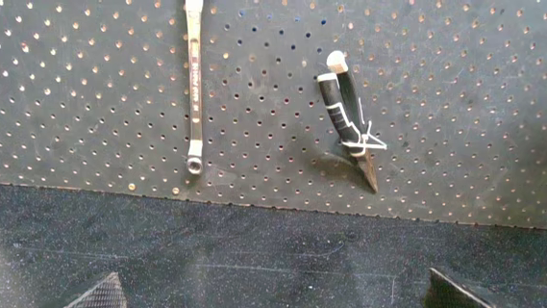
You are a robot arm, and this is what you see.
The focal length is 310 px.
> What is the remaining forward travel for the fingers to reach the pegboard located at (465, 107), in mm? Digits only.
266
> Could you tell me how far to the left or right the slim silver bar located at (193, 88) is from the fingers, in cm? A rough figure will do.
left: 9
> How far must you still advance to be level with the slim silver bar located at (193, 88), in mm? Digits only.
239
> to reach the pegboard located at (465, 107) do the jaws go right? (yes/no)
Yes.
